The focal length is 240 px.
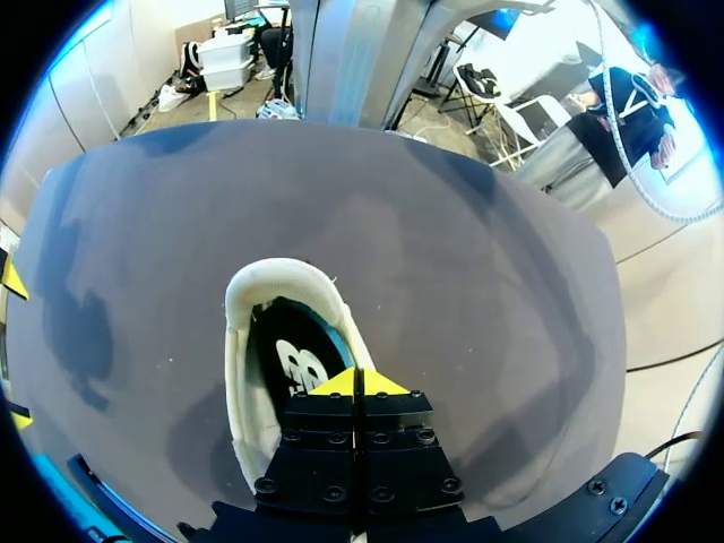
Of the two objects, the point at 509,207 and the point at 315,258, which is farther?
the point at 509,207

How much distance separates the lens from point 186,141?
0.739ft

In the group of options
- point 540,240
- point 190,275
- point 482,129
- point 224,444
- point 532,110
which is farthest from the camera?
point 482,129

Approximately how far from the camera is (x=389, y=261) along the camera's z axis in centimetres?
22.6

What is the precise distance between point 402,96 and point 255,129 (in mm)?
495

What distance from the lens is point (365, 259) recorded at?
0.222 metres

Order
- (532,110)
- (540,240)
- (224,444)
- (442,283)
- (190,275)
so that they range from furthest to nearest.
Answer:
(532,110) → (540,240) → (442,283) → (190,275) → (224,444)

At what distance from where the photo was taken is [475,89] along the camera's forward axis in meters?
1.326

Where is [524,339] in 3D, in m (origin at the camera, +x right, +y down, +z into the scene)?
(0.198, 0.076, 0.233)

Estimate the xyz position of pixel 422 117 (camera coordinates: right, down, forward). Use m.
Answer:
(0.499, -1.284, 1.567)

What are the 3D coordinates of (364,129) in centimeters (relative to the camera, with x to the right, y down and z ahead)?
(0.6, -20.2, 28.4)

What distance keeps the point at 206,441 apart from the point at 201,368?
2.74 inches

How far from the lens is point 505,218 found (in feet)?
0.939

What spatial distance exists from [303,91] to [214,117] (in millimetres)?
1281

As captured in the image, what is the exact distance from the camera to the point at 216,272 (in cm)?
18.9

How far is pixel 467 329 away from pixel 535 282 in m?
0.147

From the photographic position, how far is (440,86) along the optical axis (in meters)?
1.841

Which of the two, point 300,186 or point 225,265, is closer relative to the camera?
point 225,265

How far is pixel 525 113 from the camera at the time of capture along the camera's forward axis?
131.0 centimetres

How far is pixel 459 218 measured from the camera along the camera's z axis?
0.264 m

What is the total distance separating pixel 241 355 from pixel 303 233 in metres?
0.139

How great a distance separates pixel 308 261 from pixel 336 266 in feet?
0.085

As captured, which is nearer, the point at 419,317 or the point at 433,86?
the point at 419,317
